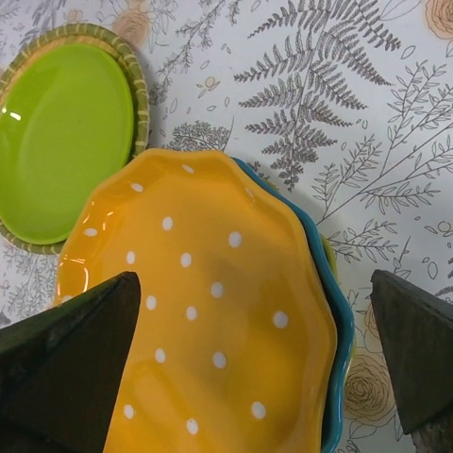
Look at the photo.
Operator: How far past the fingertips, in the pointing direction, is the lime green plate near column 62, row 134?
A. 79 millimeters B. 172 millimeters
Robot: B
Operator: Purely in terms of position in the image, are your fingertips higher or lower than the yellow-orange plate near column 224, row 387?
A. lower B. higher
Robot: B
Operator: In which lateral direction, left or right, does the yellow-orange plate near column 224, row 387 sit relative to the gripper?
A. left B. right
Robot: A
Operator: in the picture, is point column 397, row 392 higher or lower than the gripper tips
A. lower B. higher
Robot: A
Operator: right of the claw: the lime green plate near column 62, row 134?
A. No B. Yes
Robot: A
